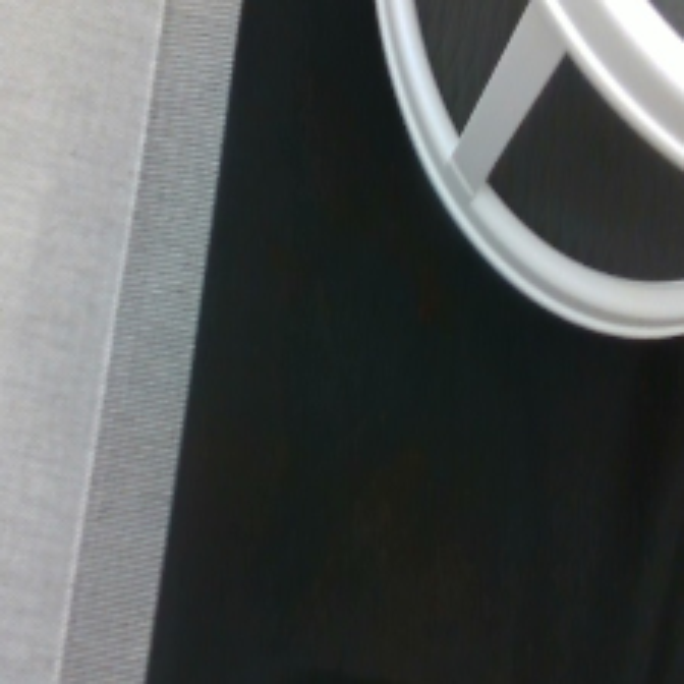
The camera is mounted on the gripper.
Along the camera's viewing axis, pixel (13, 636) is 37.5 centimeters out.
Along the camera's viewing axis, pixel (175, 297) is 40.6 centimeters out.
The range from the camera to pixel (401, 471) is 40.9 centimeters.
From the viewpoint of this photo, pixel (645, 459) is 42.8 centimeters away.
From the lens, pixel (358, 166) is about 42.7 centimeters away.
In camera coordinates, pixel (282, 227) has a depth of 41.8 centimeters.
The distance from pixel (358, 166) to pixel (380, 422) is 9.9 centimeters.
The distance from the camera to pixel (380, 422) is 41.1 centimeters.
